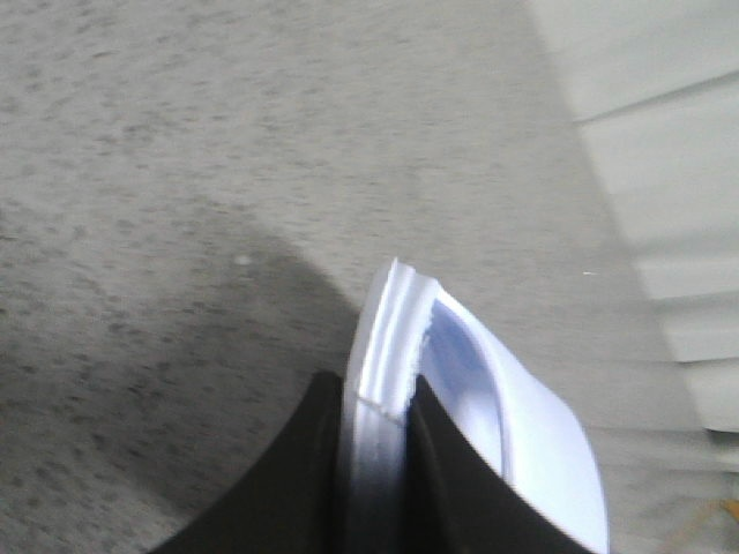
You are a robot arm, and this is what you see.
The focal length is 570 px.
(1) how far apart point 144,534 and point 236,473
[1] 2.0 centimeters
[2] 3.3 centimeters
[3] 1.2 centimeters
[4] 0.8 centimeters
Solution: 2
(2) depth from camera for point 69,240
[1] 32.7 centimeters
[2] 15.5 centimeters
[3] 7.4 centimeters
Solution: 2
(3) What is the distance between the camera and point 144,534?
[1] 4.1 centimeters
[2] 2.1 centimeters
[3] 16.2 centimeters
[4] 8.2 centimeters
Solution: 3
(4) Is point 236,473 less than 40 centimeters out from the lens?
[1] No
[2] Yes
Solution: 2
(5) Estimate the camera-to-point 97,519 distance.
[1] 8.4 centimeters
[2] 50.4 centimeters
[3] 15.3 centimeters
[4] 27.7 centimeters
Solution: 3
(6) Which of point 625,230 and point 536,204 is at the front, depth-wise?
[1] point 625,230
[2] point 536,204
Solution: 2
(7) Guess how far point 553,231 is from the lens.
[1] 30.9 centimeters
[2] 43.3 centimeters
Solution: 2
